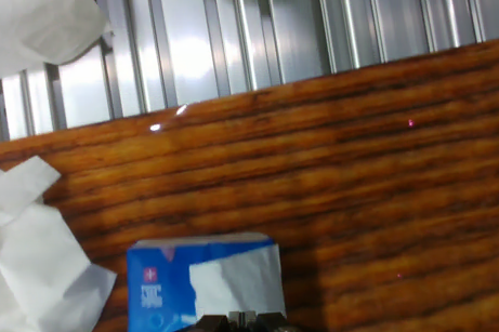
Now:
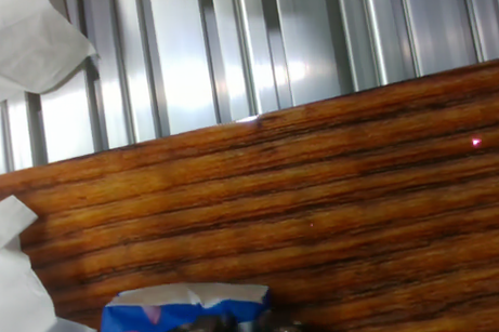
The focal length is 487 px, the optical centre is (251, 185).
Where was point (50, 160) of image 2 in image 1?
[69, 125]
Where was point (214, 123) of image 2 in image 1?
[216, 96]
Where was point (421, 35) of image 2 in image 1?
[386, 26]
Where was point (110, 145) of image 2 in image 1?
[124, 113]
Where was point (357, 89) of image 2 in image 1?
[335, 70]
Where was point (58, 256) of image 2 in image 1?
[80, 210]
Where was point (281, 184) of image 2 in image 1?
[274, 149]
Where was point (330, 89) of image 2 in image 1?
[313, 69]
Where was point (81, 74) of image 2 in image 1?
[96, 48]
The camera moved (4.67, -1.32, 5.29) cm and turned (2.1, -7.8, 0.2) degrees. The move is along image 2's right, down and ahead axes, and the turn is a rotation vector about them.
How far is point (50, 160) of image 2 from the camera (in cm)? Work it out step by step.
Same point in image 1: (69, 125)
Lens distortion: small
With the camera's turn undone = (69, 125) rotated by (-2.1, 7.8, -0.2) degrees = (142, 146)
Disparity in x = 142 - 50 = 92 px
Pixels from centre = 142 - 251 = -109 px
Depth = (focal length × move right - pixels from centre × move ahead) / disparity = (487 × 4.67 - (-109) × 5.29) / 92 = (2274.29 - (-576.61)) / 92 = 2850.9 / 92 = 31.0 cm
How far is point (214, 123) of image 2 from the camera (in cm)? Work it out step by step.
Same point in image 1: (216, 96)
Lens distortion: small
With the camera's turn undone = (216, 96) rotated by (-2.1, 7.8, -0.2) degrees = (282, 114)
Disparity in x = 282 - 214 = 68 px
Pixels from centre = 282 - 251 = 31 px
Depth = (focal length × move right - pixels from centre × move ahead) / disparity = (487 × 4.67 - 31 × 5.29) / 68 = (2274.29 - 163.99) / 68 = 2110.3 / 68 = 31.0 cm
